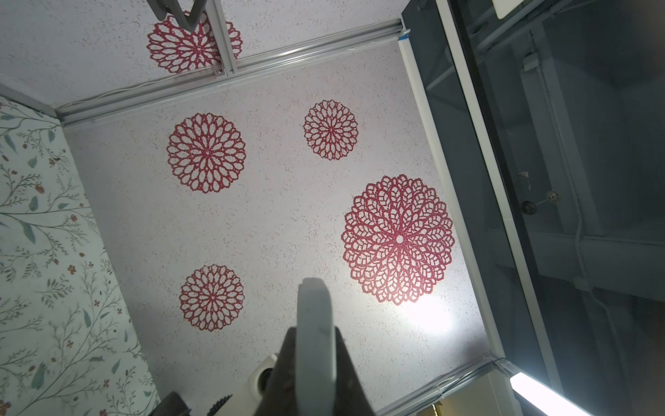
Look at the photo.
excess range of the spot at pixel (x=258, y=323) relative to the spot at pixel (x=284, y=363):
577 mm
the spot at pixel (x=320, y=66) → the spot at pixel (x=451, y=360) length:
979 mm
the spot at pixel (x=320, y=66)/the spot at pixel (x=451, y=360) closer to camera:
the spot at pixel (x=320, y=66)
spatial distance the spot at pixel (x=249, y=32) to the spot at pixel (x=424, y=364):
1024 mm
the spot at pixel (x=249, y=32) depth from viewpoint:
534 mm
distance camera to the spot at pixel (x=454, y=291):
812 mm
